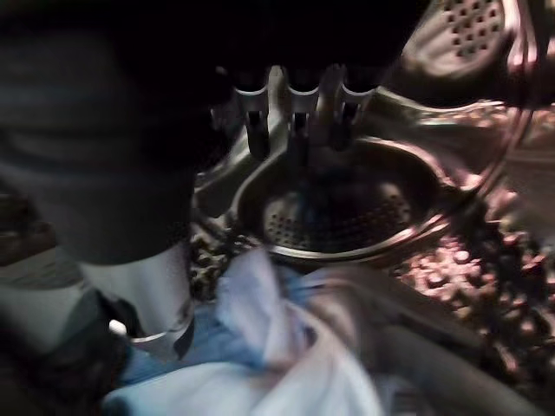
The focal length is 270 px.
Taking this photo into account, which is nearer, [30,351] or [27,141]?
[27,141]

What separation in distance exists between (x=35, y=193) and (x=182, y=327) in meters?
0.069

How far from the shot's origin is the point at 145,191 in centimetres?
6.6

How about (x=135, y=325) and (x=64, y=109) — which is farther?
(x=135, y=325)

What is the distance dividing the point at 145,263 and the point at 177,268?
0.011 meters

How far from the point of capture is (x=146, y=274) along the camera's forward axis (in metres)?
0.084

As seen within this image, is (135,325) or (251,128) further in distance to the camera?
(251,128)

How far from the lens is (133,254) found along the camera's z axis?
7.8 centimetres

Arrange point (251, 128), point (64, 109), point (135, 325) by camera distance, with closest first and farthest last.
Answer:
1. point (64, 109)
2. point (135, 325)
3. point (251, 128)

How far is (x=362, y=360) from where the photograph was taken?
0.415 ft

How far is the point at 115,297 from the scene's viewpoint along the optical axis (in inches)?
3.43

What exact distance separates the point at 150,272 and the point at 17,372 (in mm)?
138

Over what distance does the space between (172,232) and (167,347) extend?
56 mm

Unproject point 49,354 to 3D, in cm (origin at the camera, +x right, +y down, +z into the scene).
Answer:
(-12.9, 8.1, 16.4)

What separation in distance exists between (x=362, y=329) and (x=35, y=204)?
0.459ft

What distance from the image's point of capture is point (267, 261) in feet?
0.535

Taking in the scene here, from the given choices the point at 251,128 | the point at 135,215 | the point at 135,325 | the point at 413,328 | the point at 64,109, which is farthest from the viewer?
the point at 413,328

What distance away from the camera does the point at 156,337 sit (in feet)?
0.338

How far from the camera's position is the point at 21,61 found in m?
0.042

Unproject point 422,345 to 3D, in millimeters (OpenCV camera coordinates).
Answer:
(91, 72, 158)

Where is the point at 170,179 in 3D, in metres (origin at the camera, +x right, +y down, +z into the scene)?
(-0.023, -0.010, 0.067)

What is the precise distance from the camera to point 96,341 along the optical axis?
0.587 ft
